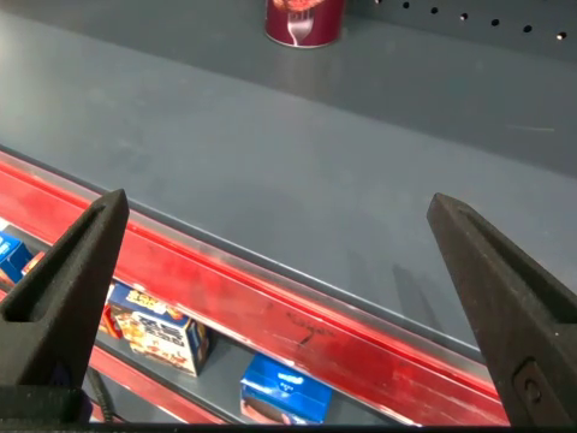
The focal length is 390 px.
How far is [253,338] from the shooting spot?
0.19 m

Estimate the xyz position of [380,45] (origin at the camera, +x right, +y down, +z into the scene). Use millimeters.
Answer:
(72, -136, 317)

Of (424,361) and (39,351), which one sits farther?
(424,361)

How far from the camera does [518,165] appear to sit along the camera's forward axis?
0.799ft

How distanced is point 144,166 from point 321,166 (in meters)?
0.10

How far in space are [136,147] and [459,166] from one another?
0.19m

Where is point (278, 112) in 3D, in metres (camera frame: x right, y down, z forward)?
(-0.007, -0.068, 0.256)

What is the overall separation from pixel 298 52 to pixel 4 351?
11.33 inches

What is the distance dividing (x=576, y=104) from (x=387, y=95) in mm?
131

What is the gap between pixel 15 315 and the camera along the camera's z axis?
72 mm

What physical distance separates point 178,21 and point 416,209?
248mm

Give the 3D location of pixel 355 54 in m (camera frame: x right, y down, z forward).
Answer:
(0.051, -0.124, 0.306)

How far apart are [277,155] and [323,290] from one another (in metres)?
0.09

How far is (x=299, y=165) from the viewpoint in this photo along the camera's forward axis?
0.23 m

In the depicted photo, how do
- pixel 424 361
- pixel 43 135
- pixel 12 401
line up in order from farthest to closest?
1. pixel 43 135
2. pixel 424 361
3. pixel 12 401

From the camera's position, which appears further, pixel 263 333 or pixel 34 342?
pixel 263 333

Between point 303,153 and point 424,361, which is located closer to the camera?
point 424,361

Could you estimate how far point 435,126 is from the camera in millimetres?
260

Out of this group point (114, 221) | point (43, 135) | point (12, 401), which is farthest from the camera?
point (43, 135)

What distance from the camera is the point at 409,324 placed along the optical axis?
0.17m

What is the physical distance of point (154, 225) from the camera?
7.71 inches

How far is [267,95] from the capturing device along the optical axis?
0.27 metres

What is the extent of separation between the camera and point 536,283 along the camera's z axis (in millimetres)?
91
